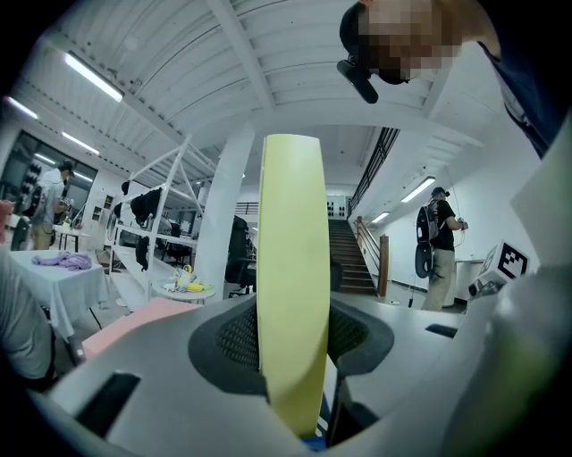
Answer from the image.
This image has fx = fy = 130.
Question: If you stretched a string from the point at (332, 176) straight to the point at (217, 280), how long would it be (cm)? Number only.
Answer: 735.4

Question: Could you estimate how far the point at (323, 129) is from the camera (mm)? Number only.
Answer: 4759

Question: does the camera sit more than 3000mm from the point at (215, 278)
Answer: no

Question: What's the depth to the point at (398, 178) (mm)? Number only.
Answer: 2504

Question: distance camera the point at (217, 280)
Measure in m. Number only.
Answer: 1.239

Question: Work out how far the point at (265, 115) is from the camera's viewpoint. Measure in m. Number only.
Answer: 1.490

